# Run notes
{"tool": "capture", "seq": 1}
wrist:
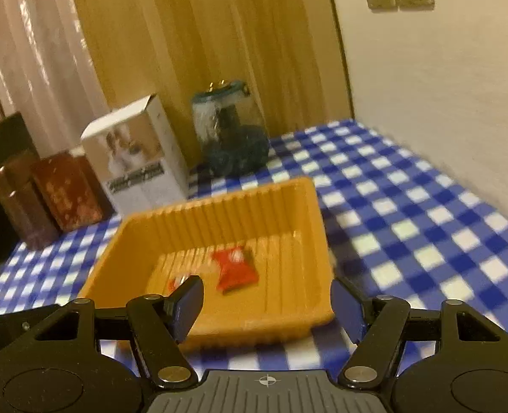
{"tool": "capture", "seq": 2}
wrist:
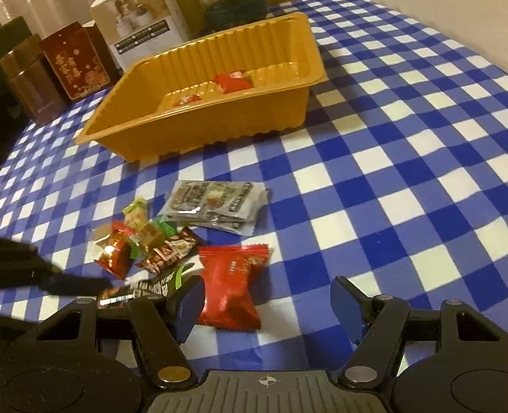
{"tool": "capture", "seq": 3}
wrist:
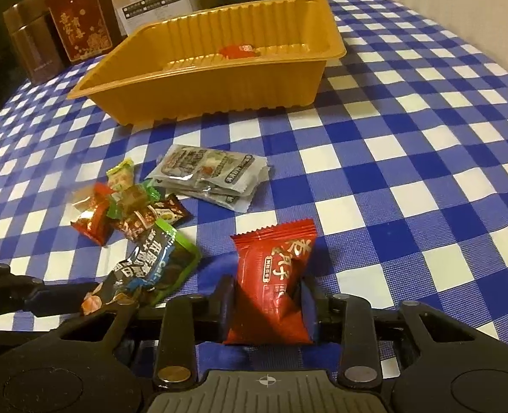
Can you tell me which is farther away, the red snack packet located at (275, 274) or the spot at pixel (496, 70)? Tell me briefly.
Farther: the spot at pixel (496, 70)
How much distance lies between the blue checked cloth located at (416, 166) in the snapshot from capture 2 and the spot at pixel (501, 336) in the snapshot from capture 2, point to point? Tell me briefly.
Just about 20.4 centimeters.
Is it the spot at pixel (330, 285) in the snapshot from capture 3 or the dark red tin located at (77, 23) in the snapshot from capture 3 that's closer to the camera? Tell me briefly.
The spot at pixel (330, 285) in the snapshot from capture 3 sits closer.
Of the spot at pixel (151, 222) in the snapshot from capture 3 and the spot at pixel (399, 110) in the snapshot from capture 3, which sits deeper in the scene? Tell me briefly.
The spot at pixel (399, 110) in the snapshot from capture 3 is more distant.
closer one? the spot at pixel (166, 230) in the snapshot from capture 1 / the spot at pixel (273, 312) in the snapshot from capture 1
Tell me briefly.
It's the spot at pixel (273, 312) in the snapshot from capture 1.
